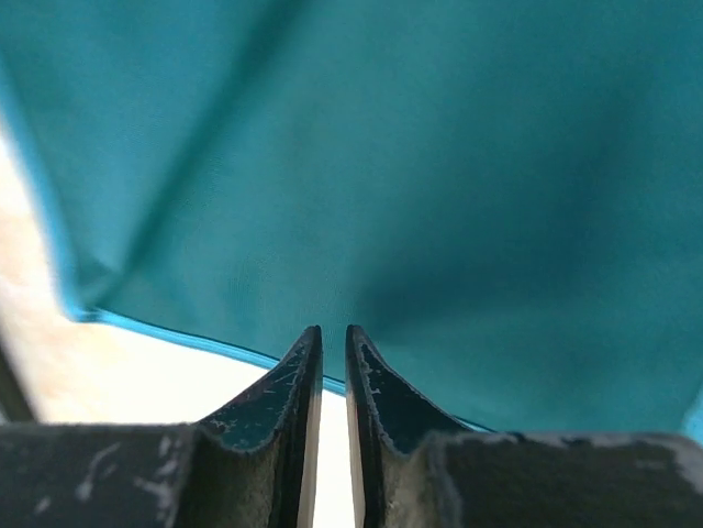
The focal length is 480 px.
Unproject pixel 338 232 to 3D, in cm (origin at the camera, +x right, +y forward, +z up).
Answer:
(-0.4, 14.5, 0.9)

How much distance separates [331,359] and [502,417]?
0.201 ft

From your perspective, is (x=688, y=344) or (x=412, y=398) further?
(x=688, y=344)

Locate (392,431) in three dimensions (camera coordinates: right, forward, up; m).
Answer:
(0.006, 0.070, -0.025)

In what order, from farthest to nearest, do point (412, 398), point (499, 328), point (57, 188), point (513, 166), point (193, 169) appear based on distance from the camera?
point (57, 188) > point (193, 169) > point (499, 328) > point (513, 166) > point (412, 398)

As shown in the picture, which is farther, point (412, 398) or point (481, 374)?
point (481, 374)

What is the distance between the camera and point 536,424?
5.86 inches

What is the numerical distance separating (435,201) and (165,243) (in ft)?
0.362

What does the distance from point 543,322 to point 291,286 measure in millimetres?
82

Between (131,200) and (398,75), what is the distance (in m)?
0.115

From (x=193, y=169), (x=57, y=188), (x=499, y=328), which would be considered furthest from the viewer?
(x=57, y=188)

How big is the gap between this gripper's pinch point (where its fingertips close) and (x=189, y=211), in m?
0.069

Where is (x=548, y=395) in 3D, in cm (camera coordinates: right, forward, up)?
(5.9, 14.2, -3.9)

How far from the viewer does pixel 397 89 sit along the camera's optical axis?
114 millimetres

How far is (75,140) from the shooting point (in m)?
0.172

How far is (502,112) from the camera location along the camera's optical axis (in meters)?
0.107

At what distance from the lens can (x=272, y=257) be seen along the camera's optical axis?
163mm

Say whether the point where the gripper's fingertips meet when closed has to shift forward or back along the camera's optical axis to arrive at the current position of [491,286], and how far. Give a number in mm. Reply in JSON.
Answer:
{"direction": "back", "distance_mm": 18}

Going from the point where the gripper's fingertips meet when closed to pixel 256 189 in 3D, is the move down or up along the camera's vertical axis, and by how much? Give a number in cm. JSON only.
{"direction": "up", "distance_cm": 4.5}

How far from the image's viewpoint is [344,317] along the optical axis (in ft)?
0.529

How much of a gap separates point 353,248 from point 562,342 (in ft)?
0.214

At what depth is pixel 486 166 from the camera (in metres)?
0.115

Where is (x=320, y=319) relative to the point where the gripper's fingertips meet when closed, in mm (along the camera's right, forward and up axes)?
(-5, 18, 2)

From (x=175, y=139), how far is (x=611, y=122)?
0.407 ft

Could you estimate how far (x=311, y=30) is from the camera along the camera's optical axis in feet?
0.377

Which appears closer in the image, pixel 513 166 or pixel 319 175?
pixel 513 166

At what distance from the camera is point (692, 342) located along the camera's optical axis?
115mm
